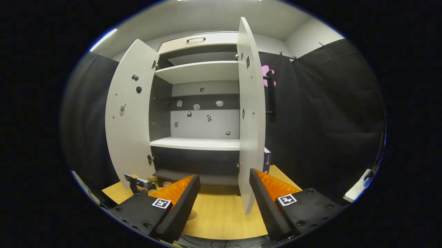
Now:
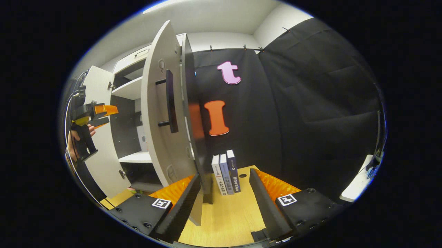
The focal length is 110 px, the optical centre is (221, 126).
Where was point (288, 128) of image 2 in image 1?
[309, 135]
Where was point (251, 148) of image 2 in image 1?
[275, 148]
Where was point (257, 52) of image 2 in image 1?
[291, 60]
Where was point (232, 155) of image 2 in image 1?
[268, 151]
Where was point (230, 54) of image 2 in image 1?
[267, 58]
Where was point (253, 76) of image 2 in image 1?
[287, 83]
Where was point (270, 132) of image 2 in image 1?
[294, 136]
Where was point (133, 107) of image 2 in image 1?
[170, 91]
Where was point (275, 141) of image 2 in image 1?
[295, 145]
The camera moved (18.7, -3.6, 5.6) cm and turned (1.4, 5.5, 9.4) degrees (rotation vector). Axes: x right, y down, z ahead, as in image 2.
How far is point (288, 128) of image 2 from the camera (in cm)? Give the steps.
Same point in image 1: (309, 135)
Lens distortion: too large to triangulate
Depth by eye ~ 80.2 cm
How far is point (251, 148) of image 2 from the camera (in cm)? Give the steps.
Same point in image 1: (275, 148)
Lens distortion: too large to triangulate
Depth by eye ~ 89.8 cm
